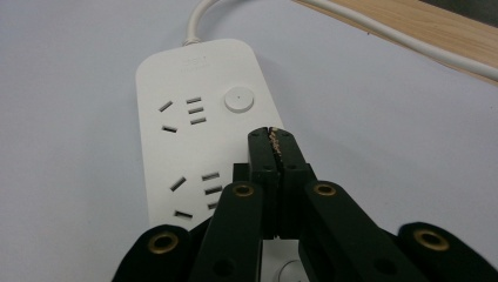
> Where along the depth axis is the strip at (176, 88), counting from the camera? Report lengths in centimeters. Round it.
13 cm
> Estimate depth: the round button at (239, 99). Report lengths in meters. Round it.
0.13 m
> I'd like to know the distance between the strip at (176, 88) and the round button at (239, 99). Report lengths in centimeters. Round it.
3 cm
